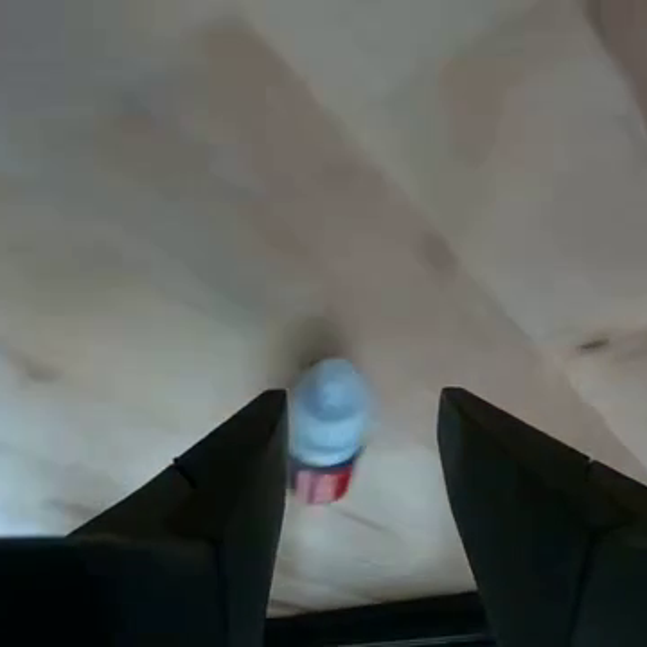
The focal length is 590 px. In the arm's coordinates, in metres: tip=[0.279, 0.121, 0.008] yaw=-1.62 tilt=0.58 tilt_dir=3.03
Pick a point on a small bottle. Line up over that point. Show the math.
Small bottle: at (329, 410)
Spot straight below the gripper: (376, 341)
Error right in the image ≈ -0.009 m
Error up in the image ≈ -0.006 m
Image right, in the arm's axes = (cos(yaw), sin(yaw)) = (cos(-1.62), sin(-1.62)) = (-0.049, -0.999)
Image up, in the arm's axes = (-sin(yaw), cos(yaw)) = (0.999, -0.049)
Move = error right * image right + error up * image up = -0.009 * (-0.049, -0.999) + (-0.006) * (0.999, -0.049) = (-0.006, 0.009) m
New position = tip + move = (0.279, 0.121) + (-0.006, 0.009) = (0.273, 0.130) m
Distance to move = sqrt((-0.006)^2 + 0.009^2) = 0.011 m
Lined up before the move (within 0.02 m)? 0.011 < 0.02, so yes
